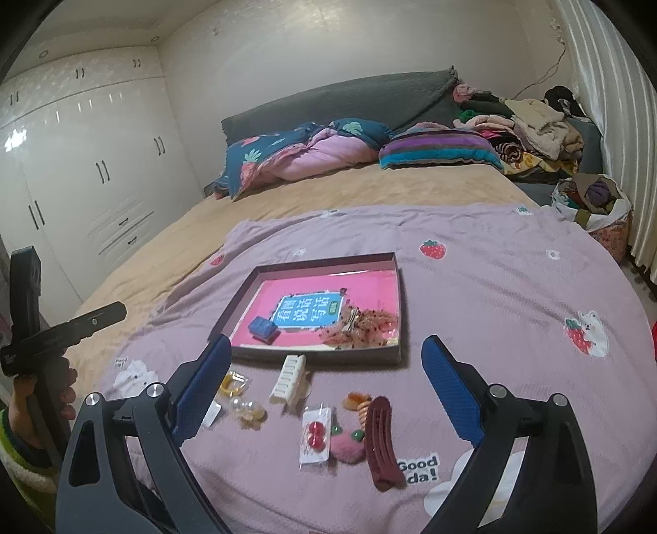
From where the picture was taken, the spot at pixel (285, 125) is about 75.3 in away.
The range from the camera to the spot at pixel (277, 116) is 74.7 in.
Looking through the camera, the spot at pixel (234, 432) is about 10.5 in away.
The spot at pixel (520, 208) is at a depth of 21.5 in.
